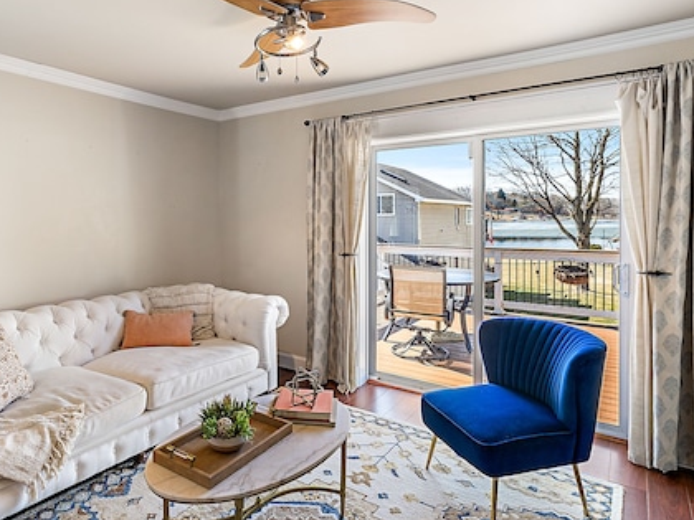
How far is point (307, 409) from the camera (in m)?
2.30
